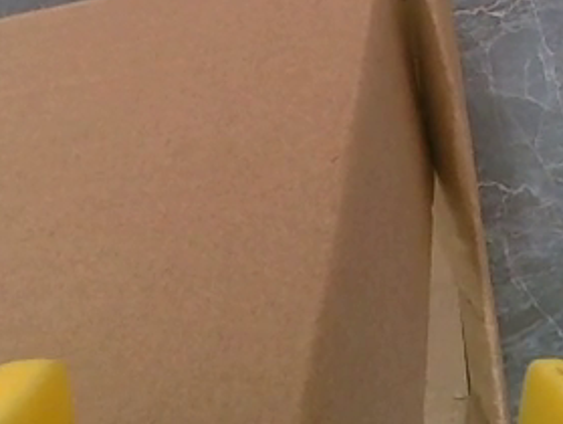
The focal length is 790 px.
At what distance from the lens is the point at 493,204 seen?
22.2cm

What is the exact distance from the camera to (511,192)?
220 millimetres

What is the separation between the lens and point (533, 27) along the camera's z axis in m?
0.216

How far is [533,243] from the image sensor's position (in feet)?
0.717

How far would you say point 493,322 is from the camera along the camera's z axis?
8.75 inches

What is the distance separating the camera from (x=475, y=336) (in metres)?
0.225

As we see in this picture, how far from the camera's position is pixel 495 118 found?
22.1 centimetres

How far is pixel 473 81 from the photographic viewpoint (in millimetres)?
223

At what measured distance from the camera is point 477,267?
22.1 centimetres
